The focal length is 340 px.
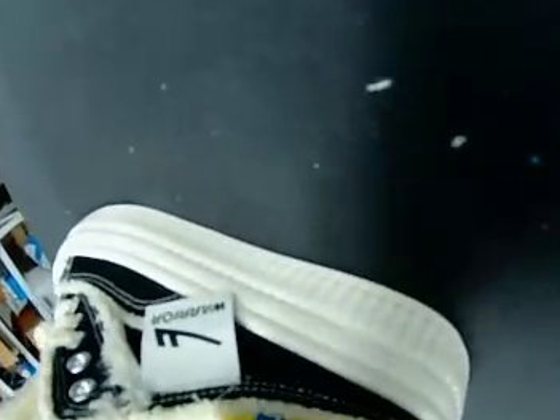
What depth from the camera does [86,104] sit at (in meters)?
0.148

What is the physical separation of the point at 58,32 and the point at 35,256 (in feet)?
8.230

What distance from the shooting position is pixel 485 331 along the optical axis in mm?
95

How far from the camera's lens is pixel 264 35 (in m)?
0.087

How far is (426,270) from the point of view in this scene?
9.9cm

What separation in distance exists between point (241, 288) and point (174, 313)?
27 mm

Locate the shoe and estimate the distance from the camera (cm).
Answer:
[259,336], 10.6 cm

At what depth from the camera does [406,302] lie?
0.106m

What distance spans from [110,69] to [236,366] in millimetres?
132

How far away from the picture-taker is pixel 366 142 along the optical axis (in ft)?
0.295

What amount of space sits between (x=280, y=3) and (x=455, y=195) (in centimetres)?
6.9

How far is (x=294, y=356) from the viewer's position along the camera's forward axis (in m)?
0.100

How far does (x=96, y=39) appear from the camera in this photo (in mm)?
119

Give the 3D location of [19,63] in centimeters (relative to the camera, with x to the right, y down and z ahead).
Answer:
(-17.2, -11.4, 16.3)

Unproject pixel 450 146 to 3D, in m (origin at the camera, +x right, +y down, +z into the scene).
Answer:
(0.043, -0.018, 0.077)

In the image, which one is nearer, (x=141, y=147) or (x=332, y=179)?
(x=332, y=179)

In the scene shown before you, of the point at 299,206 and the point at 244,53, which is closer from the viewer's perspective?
the point at 244,53

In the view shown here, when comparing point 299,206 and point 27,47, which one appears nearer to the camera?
point 299,206
